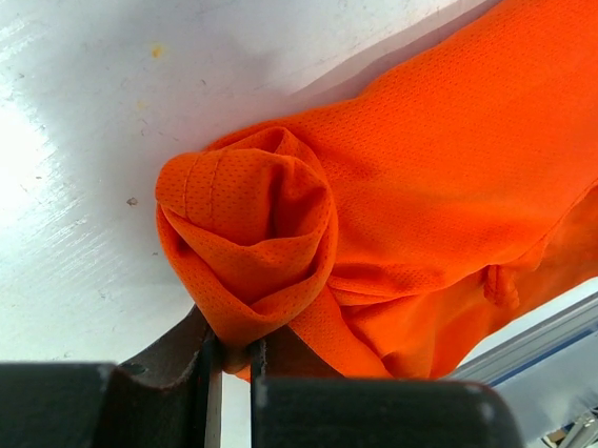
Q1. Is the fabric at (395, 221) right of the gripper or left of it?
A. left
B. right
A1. B

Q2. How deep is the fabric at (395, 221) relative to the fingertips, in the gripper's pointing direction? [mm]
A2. 15 millimetres

